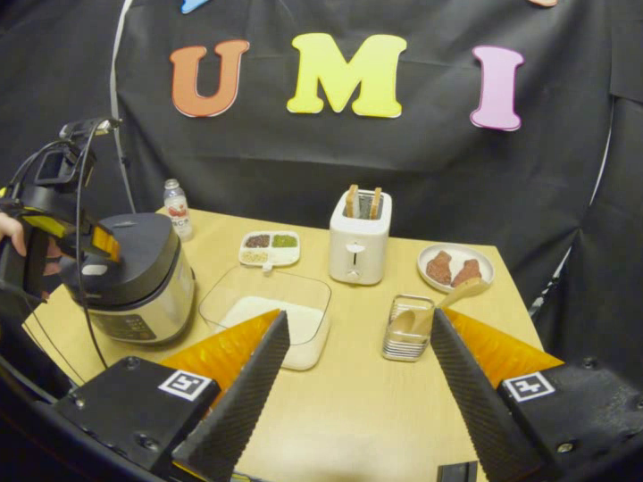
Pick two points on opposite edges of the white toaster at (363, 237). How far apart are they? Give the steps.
Real size ~ 11.9 cm
Edges: (330, 233), (387, 240)
Size in the image = sqrt((387 - 330)**2 + (240 - 233)**2) = 57 px
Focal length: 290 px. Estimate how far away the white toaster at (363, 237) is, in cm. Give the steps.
Distance = focal length * real size / size in the image = 290 * 11.9 / 57 = 60.5 cm
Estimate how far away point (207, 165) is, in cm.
91.1
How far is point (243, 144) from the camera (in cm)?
88.0
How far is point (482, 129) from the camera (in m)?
0.795
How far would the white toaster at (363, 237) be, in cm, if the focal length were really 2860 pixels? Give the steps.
Distance = focal length * real size / size in the image = 2860 * 11.9 / 57 = 597.1 cm
